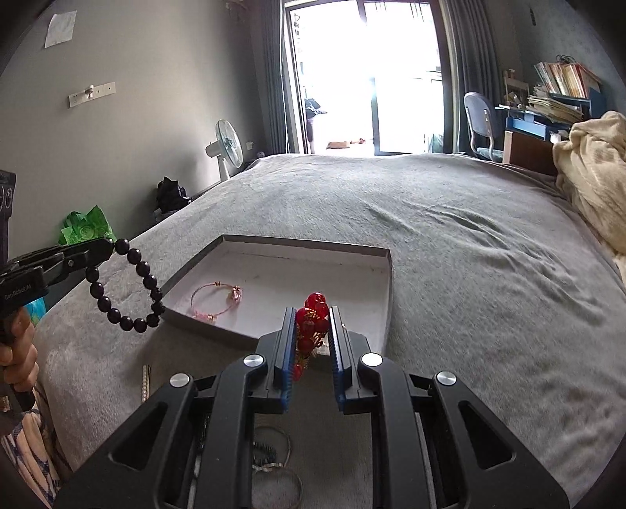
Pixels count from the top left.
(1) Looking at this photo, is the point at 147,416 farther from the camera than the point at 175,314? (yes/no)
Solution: no
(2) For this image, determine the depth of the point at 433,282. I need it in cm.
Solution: about 31.2 centimeters
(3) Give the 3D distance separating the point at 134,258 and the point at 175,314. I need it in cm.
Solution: about 11.1 centimeters
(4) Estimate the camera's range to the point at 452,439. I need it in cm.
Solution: about 4.0 centimeters
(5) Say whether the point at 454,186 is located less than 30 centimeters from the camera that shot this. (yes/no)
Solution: no
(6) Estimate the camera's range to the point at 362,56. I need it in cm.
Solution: about 193.2 centimeters
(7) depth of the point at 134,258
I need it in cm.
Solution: about 17.1 centimeters
